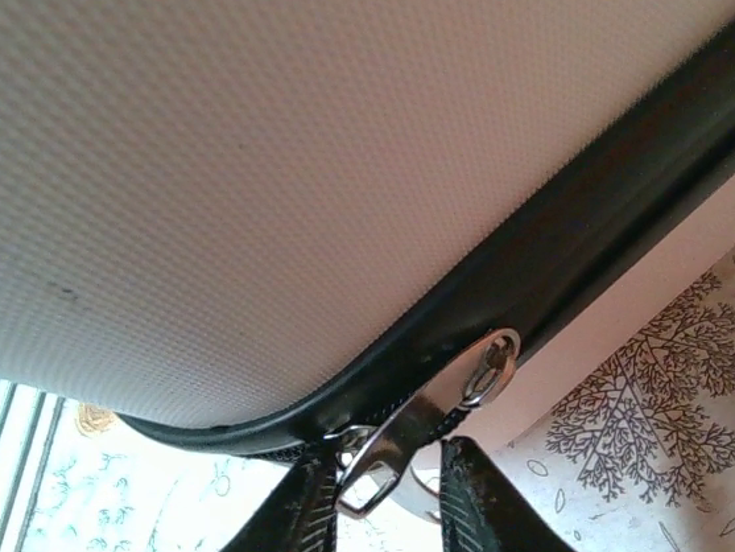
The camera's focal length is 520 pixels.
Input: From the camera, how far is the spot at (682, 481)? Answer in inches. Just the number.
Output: 6.0
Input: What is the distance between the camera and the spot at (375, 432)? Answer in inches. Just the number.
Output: 3.3
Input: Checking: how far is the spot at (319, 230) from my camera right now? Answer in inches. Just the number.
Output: 2.4
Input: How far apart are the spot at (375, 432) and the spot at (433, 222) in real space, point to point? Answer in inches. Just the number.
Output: 1.4
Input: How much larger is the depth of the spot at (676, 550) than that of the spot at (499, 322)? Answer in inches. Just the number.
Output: 2.6
